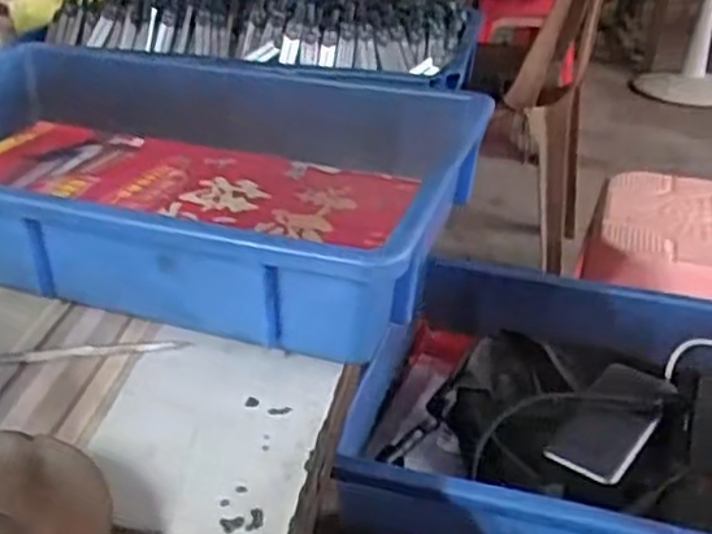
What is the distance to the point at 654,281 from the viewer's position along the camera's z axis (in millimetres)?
958

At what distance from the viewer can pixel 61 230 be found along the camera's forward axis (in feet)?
1.504

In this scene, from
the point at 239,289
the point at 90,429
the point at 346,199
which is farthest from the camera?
the point at 346,199

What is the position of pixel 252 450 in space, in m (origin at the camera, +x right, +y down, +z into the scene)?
(-0.050, 0.088, 0.393)

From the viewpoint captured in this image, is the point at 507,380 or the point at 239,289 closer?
the point at 239,289

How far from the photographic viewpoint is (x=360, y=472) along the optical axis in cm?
51.0

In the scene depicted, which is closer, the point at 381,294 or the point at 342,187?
the point at 381,294

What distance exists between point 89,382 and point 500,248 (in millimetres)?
1804

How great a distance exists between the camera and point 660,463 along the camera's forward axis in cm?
62.0

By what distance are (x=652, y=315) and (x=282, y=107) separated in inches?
14.15

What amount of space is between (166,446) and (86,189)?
314 millimetres

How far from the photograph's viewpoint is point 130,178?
682mm

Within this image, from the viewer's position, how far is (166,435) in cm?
39.9

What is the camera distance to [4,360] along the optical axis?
438mm

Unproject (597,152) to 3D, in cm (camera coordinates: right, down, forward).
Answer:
(81.3, -38.7, 284.5)

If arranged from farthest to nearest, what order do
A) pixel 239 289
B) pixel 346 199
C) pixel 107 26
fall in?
pixel 107 26
pixel 346 199
pixel 239 289

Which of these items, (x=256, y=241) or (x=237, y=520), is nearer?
(x=237, y=520)

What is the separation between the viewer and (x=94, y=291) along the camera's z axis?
485 mm

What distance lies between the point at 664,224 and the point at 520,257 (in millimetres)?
1176

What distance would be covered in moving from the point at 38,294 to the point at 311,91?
0.925ft

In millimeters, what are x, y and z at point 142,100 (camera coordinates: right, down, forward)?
(-198, -154, 753)

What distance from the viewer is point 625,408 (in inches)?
24.15

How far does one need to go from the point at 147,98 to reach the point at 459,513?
0.465 metres
